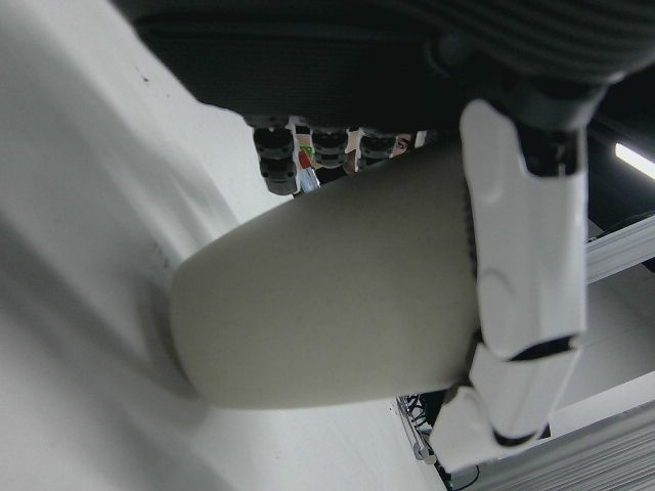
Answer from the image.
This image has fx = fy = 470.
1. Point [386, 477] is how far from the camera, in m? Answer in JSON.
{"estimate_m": 0.427}
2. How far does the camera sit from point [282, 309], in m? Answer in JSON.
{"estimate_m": 0.118}
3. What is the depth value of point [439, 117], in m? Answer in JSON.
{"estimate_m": 0.095}
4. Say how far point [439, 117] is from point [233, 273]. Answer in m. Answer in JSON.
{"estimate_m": 0.066}
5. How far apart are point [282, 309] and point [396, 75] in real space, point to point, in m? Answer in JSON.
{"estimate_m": 0.062}
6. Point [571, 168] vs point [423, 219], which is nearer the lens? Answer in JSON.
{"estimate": "point [571, 168]"}
